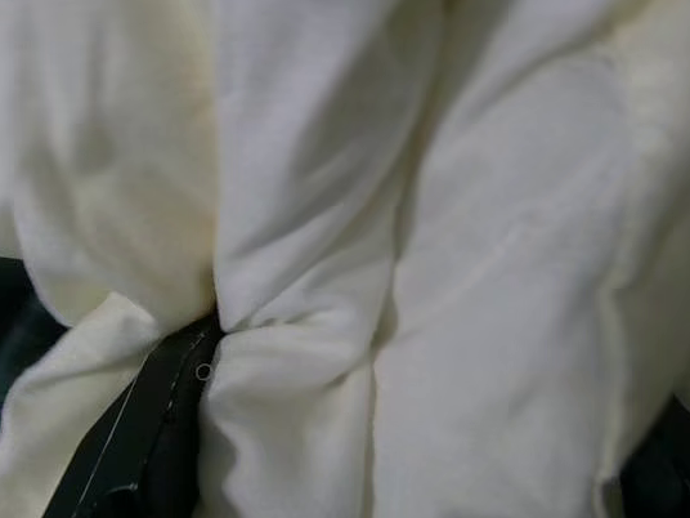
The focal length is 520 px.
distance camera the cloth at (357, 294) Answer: 3.1in
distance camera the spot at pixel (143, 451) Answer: 2.7in
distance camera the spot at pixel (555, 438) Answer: 2.6in
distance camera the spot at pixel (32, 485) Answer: 3.5in
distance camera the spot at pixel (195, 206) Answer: 3.3in
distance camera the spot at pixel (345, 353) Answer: 3.2in
